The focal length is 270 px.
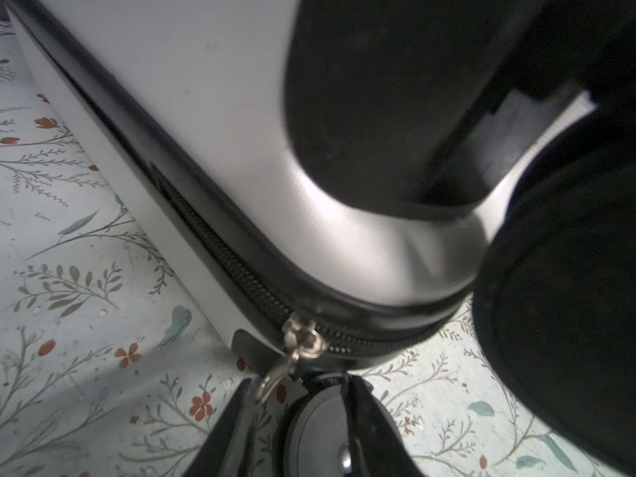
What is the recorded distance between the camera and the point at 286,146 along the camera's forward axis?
2.14 inches

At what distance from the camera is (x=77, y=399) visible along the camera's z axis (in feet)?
0.41

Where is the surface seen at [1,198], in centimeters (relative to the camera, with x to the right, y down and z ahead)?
(-21.4, -2.6, 16.5)

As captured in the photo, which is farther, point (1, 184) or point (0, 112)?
point (0, 112)

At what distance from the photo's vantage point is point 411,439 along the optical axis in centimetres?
18.2

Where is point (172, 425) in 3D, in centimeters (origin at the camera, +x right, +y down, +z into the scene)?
(-7.7, 9.2, 13.5)

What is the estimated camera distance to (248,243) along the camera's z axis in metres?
0.07

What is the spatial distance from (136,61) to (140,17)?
11mm

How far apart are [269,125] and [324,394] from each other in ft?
0.40

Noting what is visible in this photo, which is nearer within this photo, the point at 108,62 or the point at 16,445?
the point at 108,62

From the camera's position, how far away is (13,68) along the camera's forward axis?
0.24m

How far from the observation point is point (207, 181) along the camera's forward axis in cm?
7.5

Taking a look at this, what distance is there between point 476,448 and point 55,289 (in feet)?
0.96

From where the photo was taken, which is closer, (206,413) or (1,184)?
(206,413)

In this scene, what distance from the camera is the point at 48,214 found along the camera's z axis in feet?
0.56

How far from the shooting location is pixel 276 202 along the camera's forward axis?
6.3 centimetres

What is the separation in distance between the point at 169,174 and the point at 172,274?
120mm

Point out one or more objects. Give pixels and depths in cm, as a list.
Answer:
- small wheel (314,434): 12.1 cm
